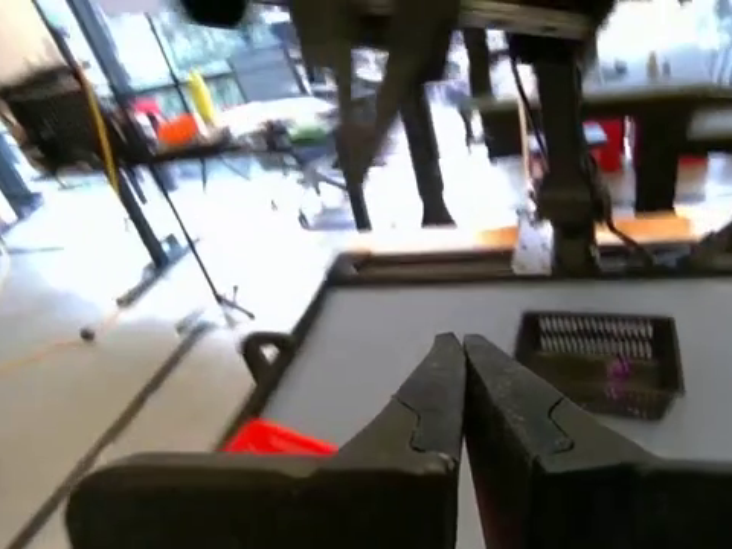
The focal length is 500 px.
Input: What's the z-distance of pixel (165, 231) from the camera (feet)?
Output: 10.7
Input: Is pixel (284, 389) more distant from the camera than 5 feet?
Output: no
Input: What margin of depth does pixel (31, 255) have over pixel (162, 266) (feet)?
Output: 2.4
